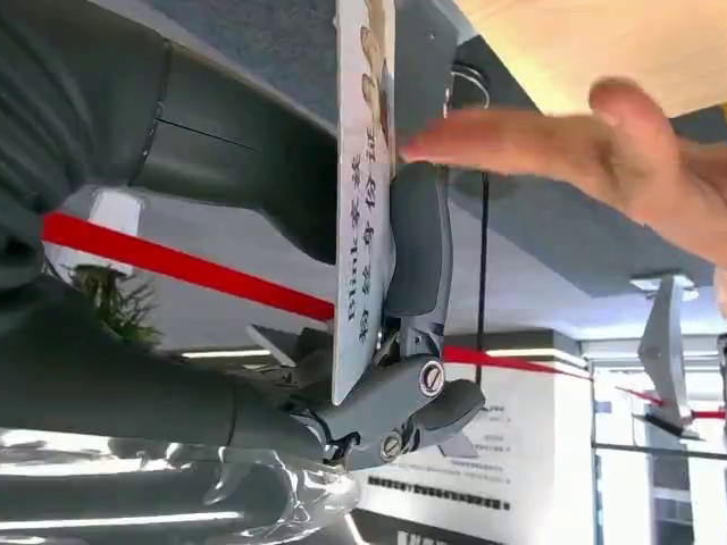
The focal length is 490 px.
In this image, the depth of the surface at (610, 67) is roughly 16.9in.
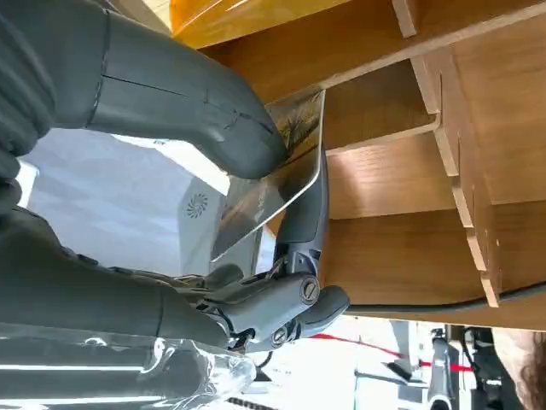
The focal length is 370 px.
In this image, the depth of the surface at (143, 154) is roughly 83.3in.
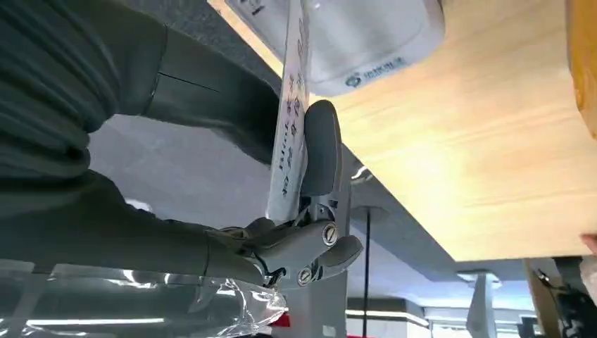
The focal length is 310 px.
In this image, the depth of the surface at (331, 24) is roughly 5.9in.
